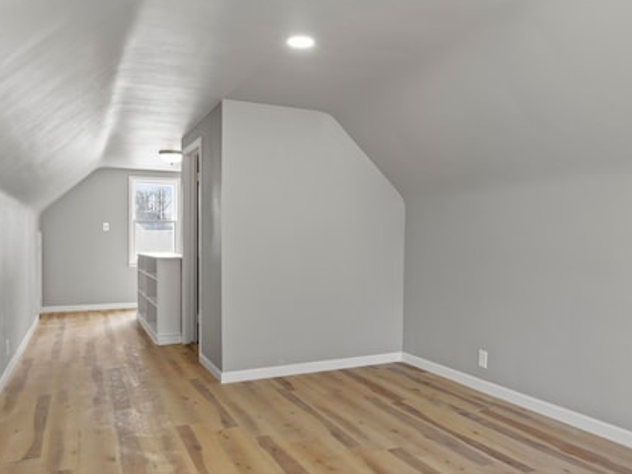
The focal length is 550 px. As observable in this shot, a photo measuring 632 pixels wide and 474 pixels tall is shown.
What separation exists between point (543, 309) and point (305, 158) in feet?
7.42

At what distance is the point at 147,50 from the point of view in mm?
3112

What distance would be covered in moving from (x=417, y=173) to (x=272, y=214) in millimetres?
1283

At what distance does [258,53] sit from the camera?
3309 mm

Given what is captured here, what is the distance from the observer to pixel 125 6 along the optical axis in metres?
2.44

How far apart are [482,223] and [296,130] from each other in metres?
1.73

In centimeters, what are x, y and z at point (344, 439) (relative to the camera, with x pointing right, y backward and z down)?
(17, -323, 120)

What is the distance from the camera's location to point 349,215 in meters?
4.92

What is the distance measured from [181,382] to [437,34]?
3.24 metres

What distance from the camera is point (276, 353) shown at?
4.63 metres

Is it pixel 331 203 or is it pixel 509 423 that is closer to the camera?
pixel 509 423

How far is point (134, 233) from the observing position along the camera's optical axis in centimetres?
889

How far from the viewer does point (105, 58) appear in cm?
301

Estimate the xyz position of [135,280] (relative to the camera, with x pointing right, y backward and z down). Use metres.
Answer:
(-2.93, -8.90, 0.72)

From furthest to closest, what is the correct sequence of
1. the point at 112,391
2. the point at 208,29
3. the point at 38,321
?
1. the point at 38,321
2. the point at 112,391
3. the point at 208,29

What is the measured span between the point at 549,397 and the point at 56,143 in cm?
412

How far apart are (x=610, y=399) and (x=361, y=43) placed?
8.38ft

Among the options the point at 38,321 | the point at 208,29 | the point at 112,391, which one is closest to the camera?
the point at 208,29

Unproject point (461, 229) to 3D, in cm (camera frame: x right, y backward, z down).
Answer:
(118, -444, -6)

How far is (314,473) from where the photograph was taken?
9.11 ft

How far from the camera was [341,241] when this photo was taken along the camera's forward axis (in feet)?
16.0

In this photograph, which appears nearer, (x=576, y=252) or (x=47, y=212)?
(x=576, y=252)

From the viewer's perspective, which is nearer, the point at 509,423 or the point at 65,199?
the point at 509,423
